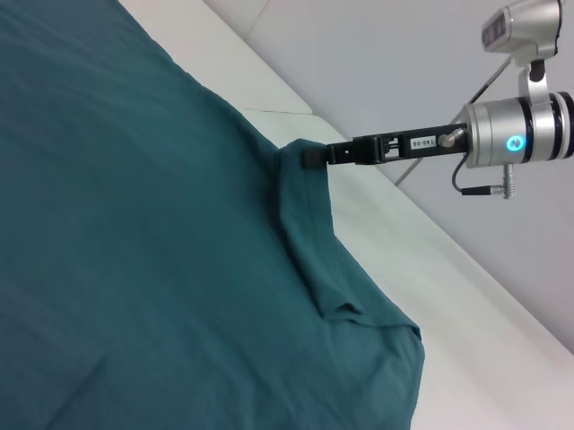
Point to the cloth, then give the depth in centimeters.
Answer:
[134,269], 36.2 centimeters

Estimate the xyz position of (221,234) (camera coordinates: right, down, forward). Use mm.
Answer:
(-50, 14, 455)

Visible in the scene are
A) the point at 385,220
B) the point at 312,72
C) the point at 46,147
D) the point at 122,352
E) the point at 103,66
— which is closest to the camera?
the point at 122,352

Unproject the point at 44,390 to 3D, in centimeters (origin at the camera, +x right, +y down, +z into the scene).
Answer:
(-11.2, 8.2, 26.2)

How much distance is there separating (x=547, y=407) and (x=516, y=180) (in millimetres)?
321

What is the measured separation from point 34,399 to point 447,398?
1.154ft

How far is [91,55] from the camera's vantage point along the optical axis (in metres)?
0.558

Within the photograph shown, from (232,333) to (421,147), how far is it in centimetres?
24.5

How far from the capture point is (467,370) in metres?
0.544

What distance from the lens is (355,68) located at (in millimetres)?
874

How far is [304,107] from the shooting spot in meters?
0.895

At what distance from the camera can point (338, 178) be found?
2.421 ft

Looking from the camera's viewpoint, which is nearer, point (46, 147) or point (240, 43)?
point (46, 147)

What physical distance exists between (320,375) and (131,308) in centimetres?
14.7

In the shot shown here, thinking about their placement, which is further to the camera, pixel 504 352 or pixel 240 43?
pixel 240 43

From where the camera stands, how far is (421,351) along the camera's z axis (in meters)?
0.503

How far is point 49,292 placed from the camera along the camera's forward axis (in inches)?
12.09

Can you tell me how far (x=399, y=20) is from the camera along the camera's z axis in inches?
32.46
